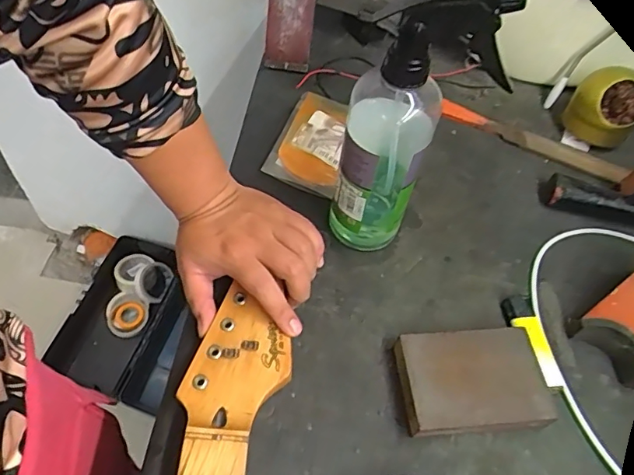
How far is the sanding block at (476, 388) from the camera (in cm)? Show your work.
Endpoints: (400, 387), (542, 375)
Actual size ≈ 10.6 cm
Size in pixels = sqrt((542 - 400)^2 + (387 - 375)^2) = 143 px
Focal length ≈ 510 px
Depth = focal length * actual size / size in pixels = 510 * 10.6 / 143 = 37.8 cm
